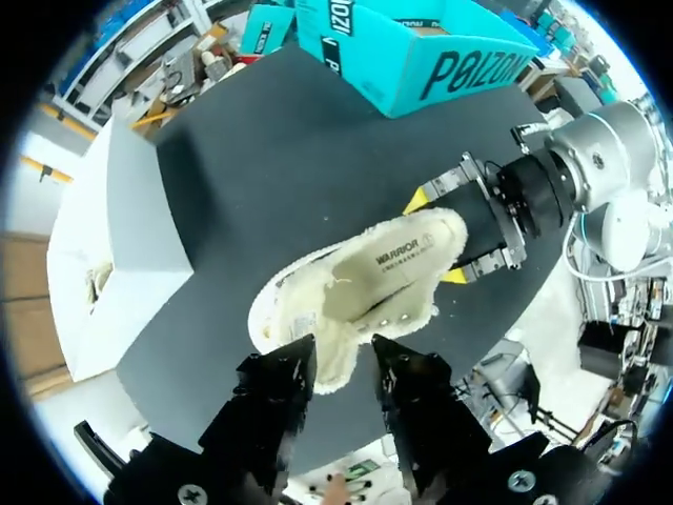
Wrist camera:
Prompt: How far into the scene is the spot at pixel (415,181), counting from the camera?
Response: The spot at pixel (415,181) is at a depth of 27.6 centimetres.

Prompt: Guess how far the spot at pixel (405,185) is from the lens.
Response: In camera coordinates, the spot at pixel (405,185) has a depth of 27.5 centimetres.

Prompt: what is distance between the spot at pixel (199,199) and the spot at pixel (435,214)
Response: Taking depth into account, the spot at pixel (199,199) and the spot at pixel (435,214) are 31.5 centimetres apart.

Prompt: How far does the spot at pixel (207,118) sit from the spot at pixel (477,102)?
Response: In the real scene, the spot at pixel (477,102) and the spot at pixel (207,118) are separated by 50.4 centimetres, point to point.

